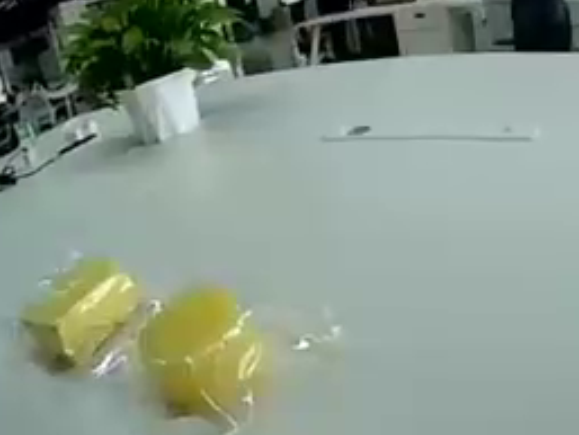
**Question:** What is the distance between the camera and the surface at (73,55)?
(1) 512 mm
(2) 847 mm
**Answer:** 2

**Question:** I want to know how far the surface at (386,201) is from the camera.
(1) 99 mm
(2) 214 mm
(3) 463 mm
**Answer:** 3

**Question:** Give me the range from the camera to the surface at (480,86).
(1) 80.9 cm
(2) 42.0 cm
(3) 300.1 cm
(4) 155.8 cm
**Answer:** 1

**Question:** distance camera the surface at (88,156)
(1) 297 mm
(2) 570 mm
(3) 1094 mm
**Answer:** 3

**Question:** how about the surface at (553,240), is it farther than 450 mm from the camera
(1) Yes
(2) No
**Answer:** 2

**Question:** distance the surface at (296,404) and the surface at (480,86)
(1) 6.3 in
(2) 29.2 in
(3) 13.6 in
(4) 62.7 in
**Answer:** 2

